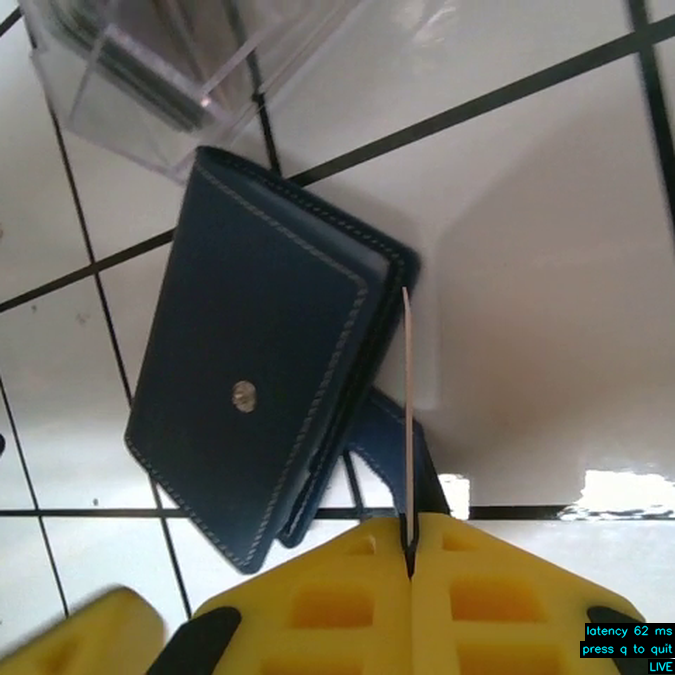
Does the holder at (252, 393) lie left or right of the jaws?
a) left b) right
a
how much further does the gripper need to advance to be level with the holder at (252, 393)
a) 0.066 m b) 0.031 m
a
